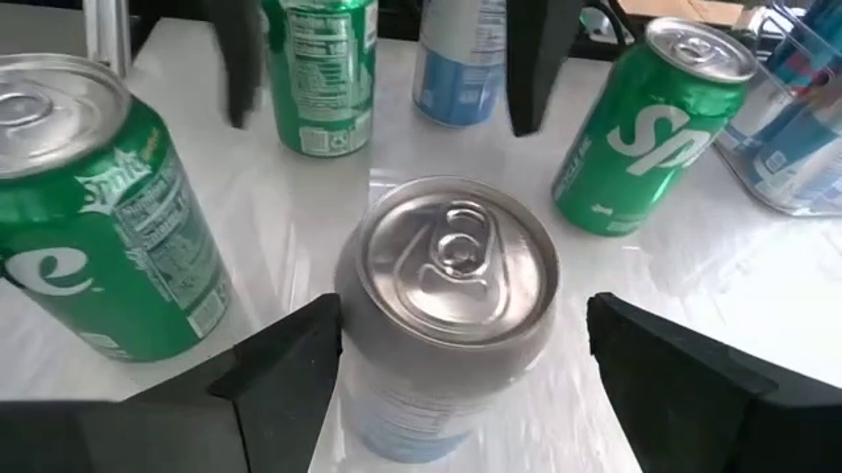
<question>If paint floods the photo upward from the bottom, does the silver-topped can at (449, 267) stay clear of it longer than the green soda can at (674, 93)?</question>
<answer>no</answer>
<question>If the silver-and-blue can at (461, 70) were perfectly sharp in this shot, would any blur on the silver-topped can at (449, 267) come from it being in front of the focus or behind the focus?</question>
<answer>in front of the focus</answer>
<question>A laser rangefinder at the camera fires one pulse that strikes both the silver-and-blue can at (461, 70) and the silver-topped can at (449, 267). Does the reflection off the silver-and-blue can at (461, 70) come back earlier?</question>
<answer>no</answer>
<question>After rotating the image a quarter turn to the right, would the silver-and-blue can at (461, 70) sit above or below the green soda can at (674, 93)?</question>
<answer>above</answer>
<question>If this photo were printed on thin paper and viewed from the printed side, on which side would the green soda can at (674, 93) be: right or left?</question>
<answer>right</answer>
